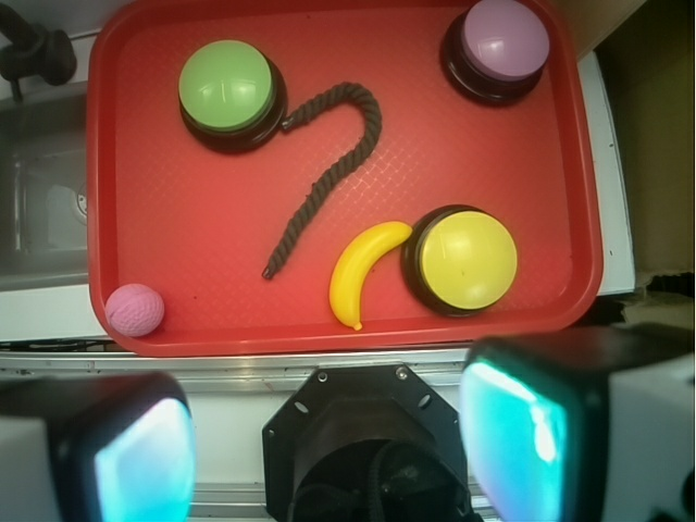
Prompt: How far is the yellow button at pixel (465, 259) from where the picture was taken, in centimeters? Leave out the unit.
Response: 25.4

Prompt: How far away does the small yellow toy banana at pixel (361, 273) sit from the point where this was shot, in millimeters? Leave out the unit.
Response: 269

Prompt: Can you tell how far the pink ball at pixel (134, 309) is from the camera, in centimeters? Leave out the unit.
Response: 25.0

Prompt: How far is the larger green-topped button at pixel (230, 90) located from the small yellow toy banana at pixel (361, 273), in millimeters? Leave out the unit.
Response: 164

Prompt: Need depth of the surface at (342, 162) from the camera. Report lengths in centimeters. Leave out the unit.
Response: 28.6

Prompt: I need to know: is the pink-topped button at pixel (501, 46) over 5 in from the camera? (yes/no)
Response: Yes.

